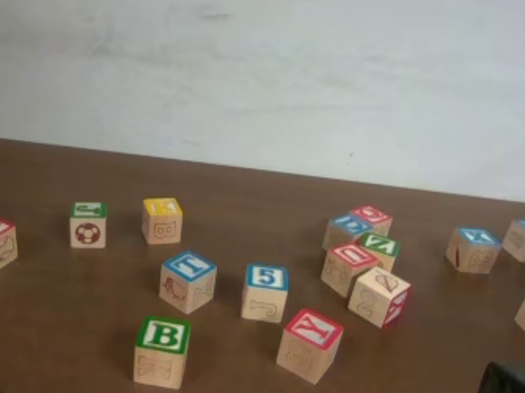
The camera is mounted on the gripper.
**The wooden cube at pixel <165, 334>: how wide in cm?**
approx. 3.1 cm

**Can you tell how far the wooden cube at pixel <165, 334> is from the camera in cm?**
approx. 31.5 cm

